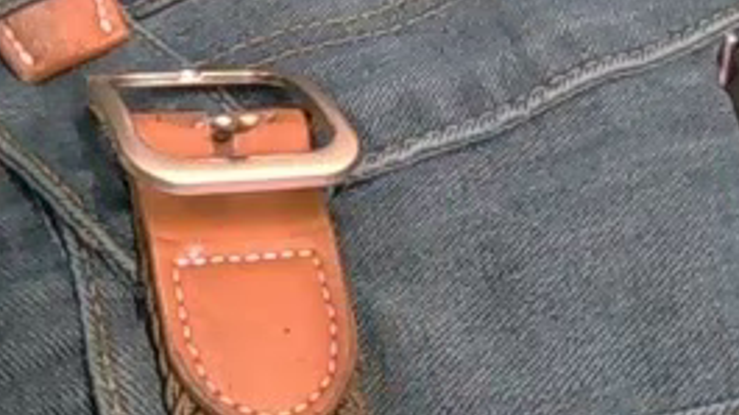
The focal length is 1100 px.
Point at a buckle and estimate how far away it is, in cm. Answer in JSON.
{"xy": [319, 165], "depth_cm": 18.8}
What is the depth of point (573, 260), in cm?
19.8
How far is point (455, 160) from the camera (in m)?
0.211
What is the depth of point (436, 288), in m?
0.192
